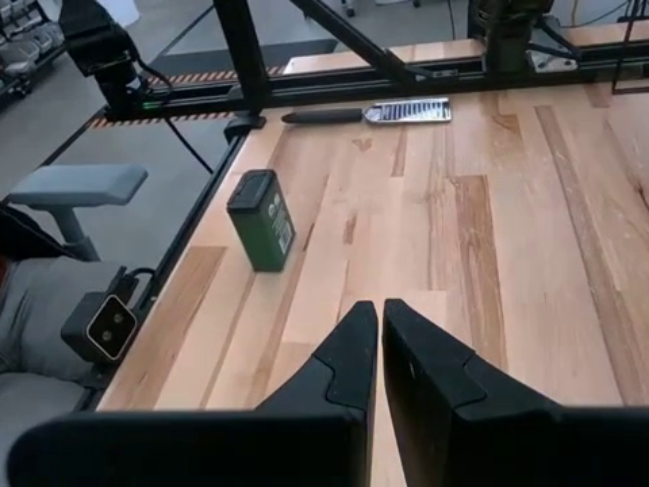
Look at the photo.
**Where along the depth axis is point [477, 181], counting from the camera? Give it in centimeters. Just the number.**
46.4

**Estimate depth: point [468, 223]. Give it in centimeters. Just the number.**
42.4

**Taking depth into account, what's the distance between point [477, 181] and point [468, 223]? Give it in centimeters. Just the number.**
6.6

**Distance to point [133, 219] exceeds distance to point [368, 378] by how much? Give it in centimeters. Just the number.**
189.3

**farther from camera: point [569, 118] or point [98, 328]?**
point [569, 118]

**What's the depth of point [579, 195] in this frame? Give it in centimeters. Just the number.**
42.1

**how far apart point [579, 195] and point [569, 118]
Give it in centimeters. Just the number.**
14.5

